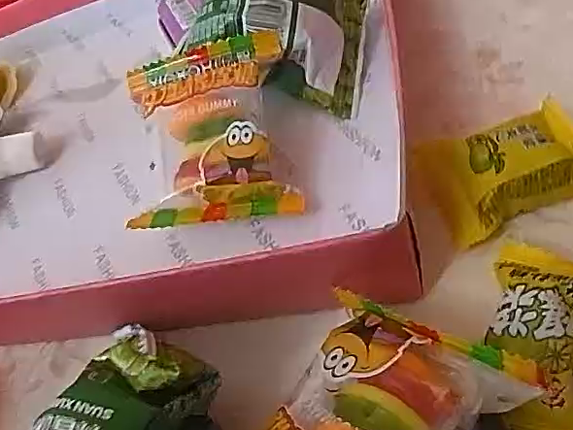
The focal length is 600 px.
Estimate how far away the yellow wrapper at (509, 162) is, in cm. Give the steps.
True span ≈ 2.4 cm
Endpoints: (495, 125), (529, 210)
Span in pixels = sqrt((529 - 495)^2 + (210 - 125)^2) = 92 px
Distance from the camera = focal length * true span / span in pixels = 600 * 2.4 / 92 = 15.7 cm
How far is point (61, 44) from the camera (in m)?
0.26
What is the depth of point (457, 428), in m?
0.11
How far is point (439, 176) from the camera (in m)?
0.15
